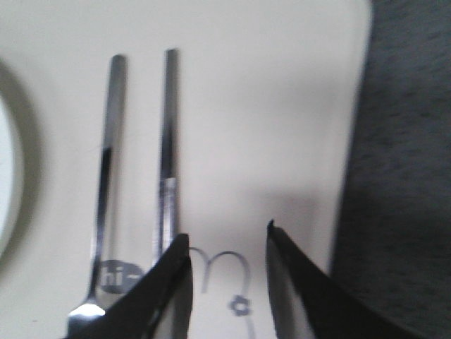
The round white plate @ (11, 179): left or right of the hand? left
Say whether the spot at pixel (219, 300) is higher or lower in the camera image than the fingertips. lower
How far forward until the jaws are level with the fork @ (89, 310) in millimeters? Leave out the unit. 56
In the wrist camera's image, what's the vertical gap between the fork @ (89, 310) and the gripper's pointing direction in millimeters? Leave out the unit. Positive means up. -76
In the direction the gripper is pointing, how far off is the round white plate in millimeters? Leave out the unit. 74
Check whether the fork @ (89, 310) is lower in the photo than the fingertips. yes
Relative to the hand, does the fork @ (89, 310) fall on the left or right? left
